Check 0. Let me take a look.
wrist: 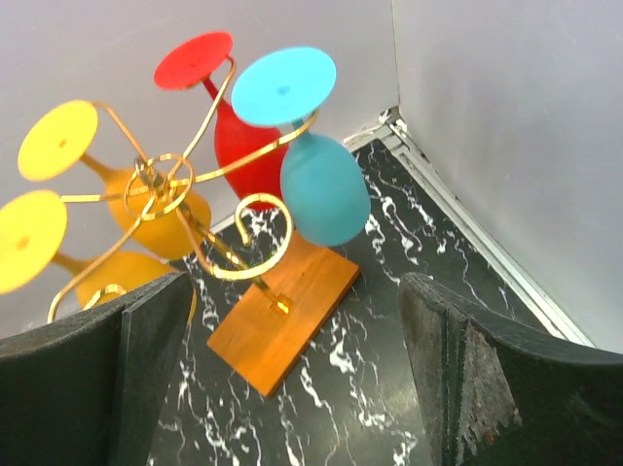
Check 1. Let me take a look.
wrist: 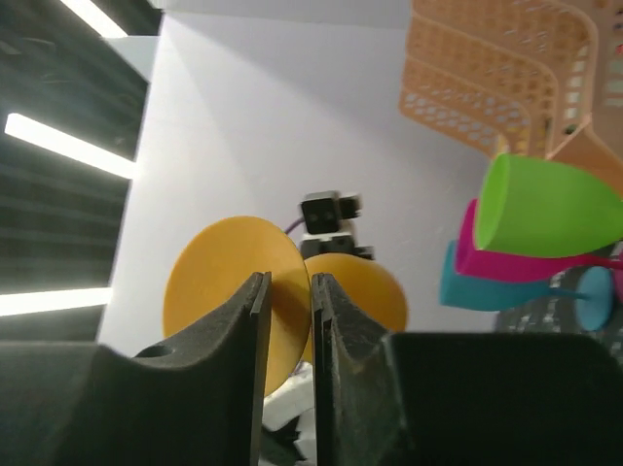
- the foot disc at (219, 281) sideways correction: left by 28mm
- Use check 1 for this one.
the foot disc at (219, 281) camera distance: 151mm
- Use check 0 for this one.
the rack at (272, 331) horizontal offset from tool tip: left by 43mm
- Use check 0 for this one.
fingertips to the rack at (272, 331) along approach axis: 152mm
